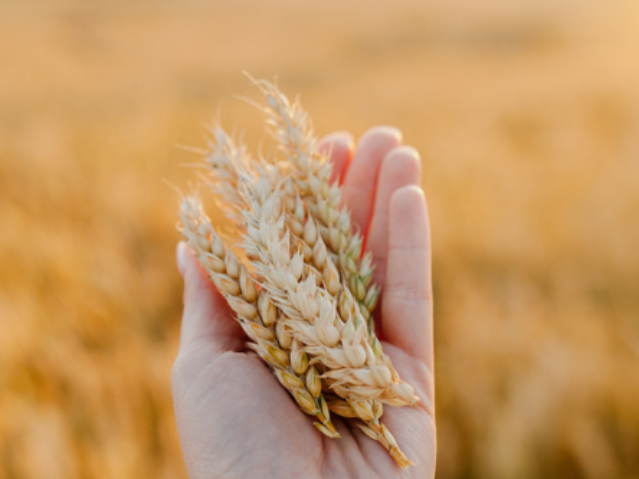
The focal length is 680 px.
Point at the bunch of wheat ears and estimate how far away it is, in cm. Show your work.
Pixel: (298, 274)
Edges: (255, 81), (402, 466)
Size in the image = √((402 − 255)² + (466 − 81)²) = 412 px
True size ≈ 12.3 cm
Depth = focal length × true size ÷ size in the image = 680 × 12.3 ÷ 412 = 20.3 cm
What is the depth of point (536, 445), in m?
0.272
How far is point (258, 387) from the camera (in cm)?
20.8
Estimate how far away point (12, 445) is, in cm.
26.6
